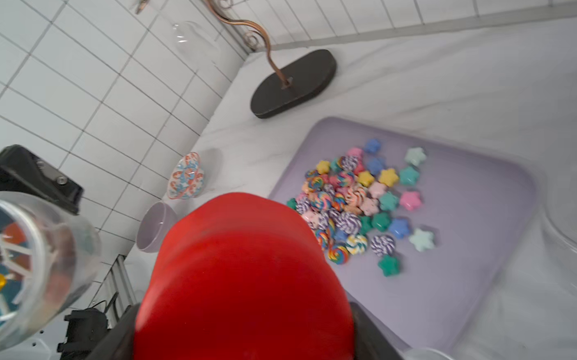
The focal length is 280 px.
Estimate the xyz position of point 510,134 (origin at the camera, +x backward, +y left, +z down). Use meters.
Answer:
(-0.355, -0.247, -0.051)

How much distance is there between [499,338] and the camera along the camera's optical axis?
0.290m

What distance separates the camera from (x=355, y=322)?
0.087 metres

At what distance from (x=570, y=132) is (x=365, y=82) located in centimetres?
26.5

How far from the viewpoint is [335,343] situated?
0.079 meters

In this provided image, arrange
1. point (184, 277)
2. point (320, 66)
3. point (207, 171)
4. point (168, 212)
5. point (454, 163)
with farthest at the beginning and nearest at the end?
point (207, 171) > point (168, 212) > point (320, 66) > point (454, 163) > point (184, 277)

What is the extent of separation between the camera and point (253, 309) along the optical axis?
0.072 m

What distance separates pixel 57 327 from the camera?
1.401ft

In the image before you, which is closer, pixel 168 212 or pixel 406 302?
pixel 406 302

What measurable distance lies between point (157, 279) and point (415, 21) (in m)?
0.565

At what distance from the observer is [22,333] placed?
123mm

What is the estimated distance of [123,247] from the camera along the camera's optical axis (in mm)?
768

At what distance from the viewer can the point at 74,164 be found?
62.4 centimetres

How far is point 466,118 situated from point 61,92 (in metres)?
0.794

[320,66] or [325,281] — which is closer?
[325,281]

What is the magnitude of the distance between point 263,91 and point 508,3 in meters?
0.436

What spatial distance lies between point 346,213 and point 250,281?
13.14 inches

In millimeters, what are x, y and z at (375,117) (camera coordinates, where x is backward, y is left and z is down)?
(-470, -136, -97)

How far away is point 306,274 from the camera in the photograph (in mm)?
75

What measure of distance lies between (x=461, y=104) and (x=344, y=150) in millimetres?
160

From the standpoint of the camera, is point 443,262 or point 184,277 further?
point 443,262

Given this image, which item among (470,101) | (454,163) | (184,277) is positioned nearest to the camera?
(184,277)

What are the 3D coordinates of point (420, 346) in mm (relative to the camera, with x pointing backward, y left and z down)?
(-314, -129, 156)
